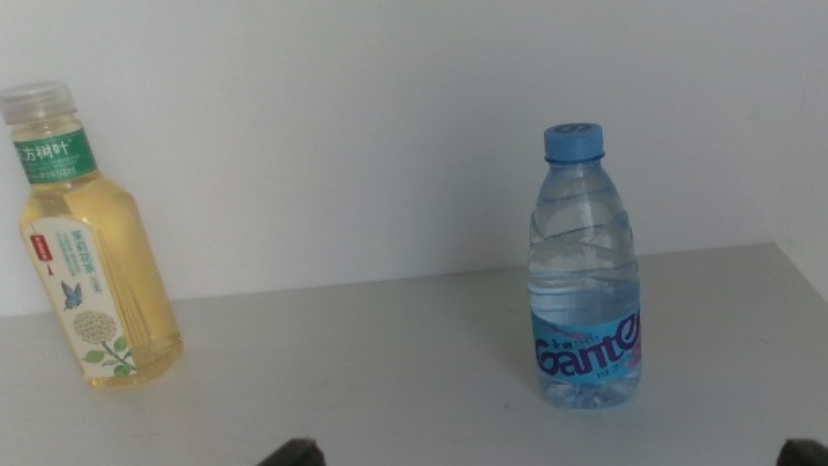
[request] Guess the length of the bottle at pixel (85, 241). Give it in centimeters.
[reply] 21
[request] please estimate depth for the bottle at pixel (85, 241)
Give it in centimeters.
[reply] 48
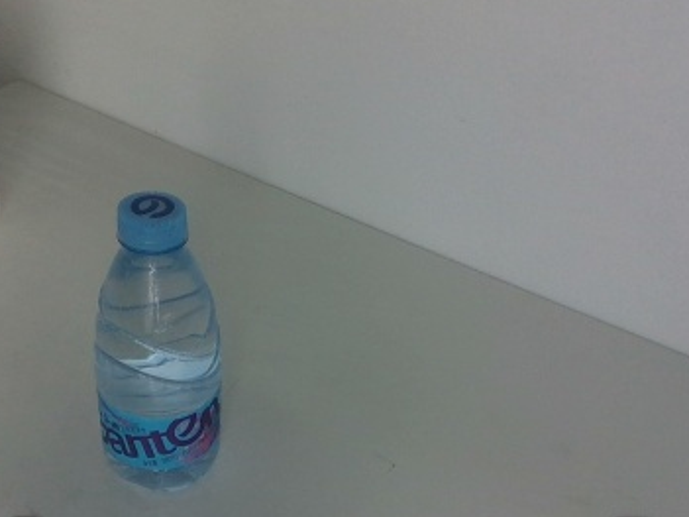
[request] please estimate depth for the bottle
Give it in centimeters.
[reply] 41
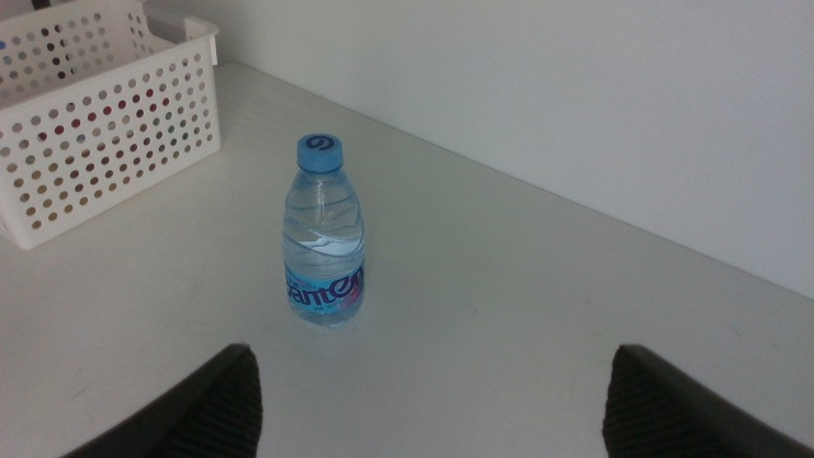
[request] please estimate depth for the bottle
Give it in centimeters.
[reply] 41
